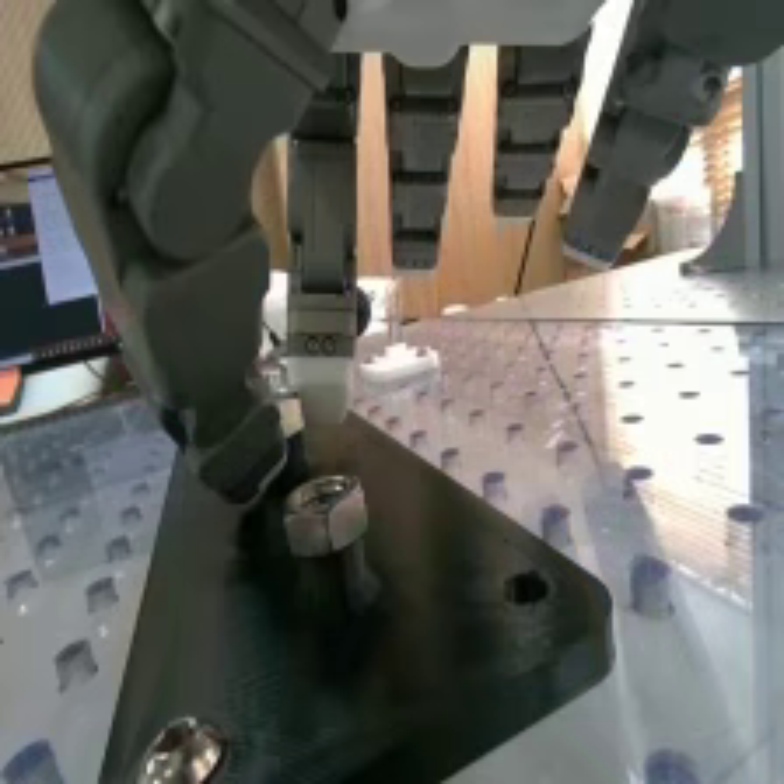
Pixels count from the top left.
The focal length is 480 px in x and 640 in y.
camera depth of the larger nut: 0.07 meters
